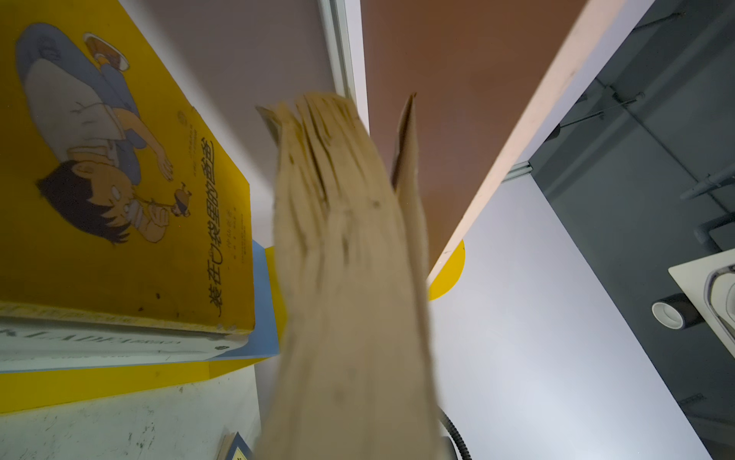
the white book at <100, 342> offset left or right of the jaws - left: 14.3 centimeters
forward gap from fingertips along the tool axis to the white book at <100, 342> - 3.7 centimeters
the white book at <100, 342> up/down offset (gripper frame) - down: 2.8 centimeters
